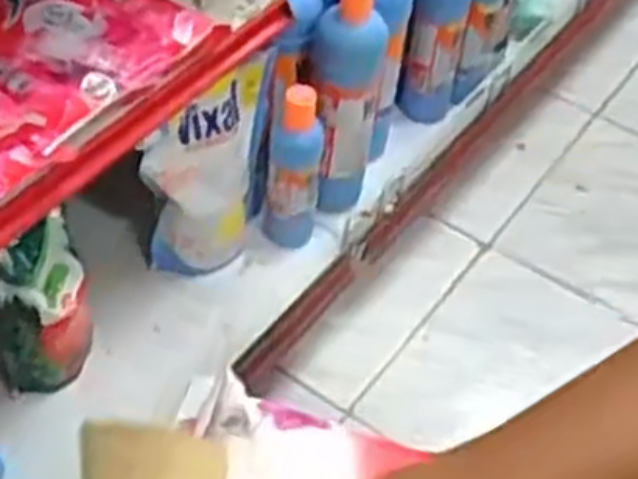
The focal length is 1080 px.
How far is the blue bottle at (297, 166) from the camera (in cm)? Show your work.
Opposite edges: (304, 82), (284, 248)
Real span: about 16.4 cm
Span in the image = sqrt((304 - 284)^2 + (248 - 82)^2) = 167 px
Depth = focal length * real span / span in the image = 1080 * 16.4 / 167 = 106.1 cm
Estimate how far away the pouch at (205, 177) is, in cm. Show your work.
Opposite edges: (232, 69), (199, 276)
Real span: about 19.9 cm
Span in the image = sqrt((232 - 199)^2 + (276 - 69)^2) = 210 px
Depth = focal length * real span / span in the image = 1080 * 19.9 / 210 = 102.3 cm
